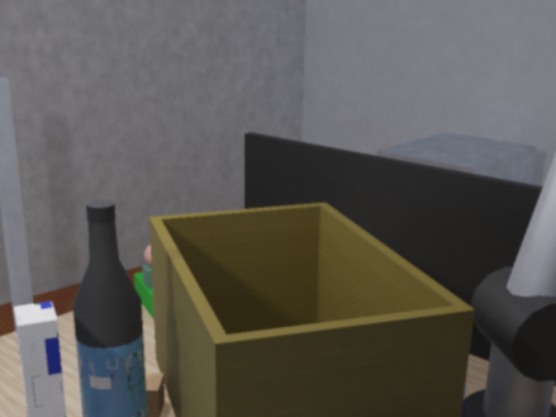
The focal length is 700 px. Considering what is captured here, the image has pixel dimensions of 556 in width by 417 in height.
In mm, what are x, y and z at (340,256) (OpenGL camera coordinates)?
(85, -66, -958)

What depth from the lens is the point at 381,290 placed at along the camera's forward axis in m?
0.844

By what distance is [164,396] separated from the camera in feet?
2.946

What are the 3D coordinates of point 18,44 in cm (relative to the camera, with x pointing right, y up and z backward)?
(-102.2, 64.3, -272.1)

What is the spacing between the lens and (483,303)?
0.819 metres

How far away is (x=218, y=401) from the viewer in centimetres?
62.3

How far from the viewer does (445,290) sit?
729 millimetres

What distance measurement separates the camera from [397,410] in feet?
2.270

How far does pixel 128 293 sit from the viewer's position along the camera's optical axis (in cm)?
74.2

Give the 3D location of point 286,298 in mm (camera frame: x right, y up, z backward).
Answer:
(13, -135, -1039)

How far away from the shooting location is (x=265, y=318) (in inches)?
40.84

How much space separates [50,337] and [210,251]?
0.338m

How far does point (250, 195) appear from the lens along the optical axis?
4.684 ft
